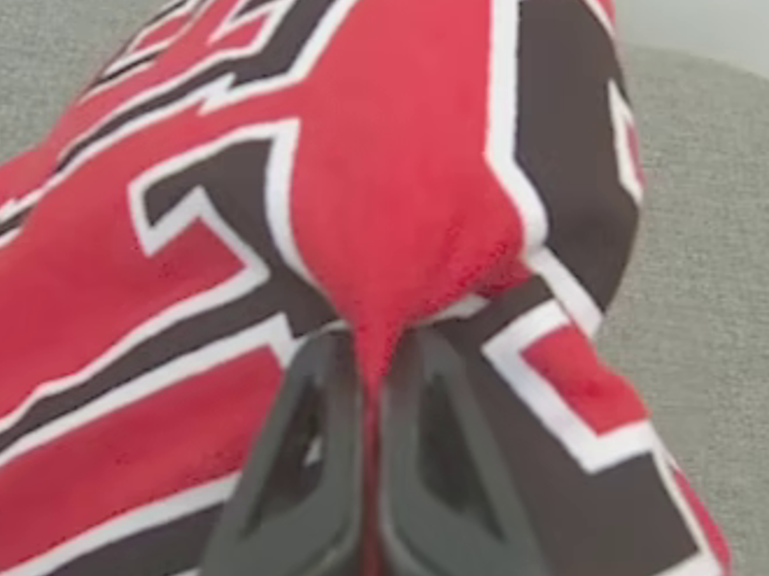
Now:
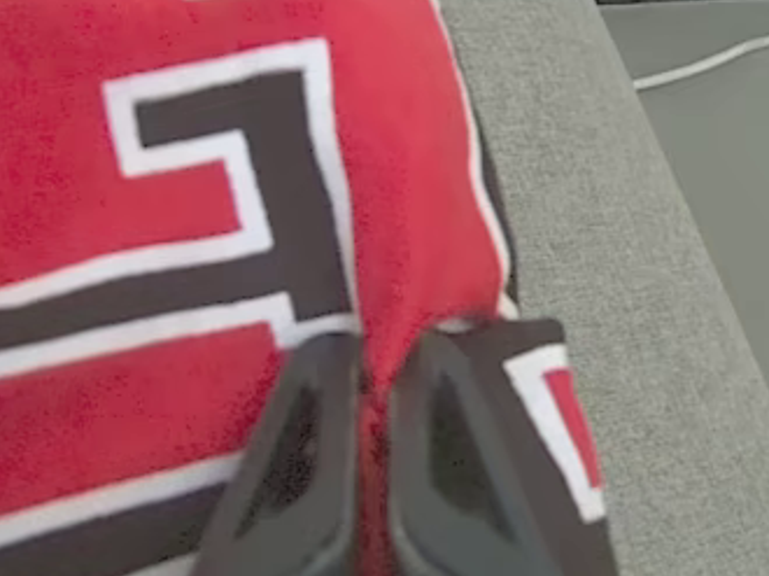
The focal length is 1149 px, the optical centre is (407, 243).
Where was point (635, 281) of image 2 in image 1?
out of view
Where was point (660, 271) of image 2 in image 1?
out of view
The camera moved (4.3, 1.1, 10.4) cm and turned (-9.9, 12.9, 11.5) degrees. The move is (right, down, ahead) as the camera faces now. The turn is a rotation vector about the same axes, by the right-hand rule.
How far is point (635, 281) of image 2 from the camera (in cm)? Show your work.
Match in image 1: out of view, so can't triangulate
Depth by eye: about 24.2 cm
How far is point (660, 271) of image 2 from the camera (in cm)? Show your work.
Match in image 1: out of view, so can't triangulate
Depth by eye: about 24.7 cm
